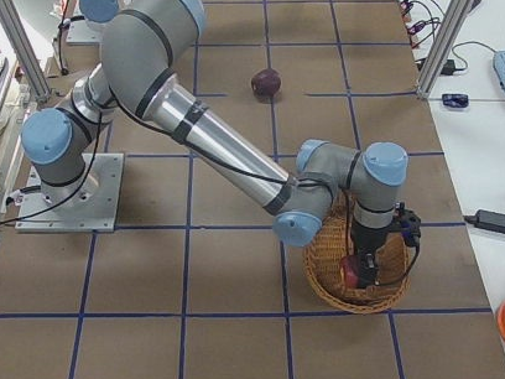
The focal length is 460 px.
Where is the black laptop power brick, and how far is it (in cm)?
(503, 223), 124.8 cm
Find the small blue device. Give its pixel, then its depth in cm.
(448, 99), 149.5 cm
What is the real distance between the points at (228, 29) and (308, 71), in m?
0.34
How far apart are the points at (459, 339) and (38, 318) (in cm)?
96.3
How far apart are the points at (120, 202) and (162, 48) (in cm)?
55.6
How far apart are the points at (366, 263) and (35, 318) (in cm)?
75.4
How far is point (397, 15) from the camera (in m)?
1.65
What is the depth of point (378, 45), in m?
1.54
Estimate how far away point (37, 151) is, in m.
1.02
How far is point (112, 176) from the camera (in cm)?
125.4
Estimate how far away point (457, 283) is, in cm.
109.6
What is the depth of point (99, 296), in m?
1.09
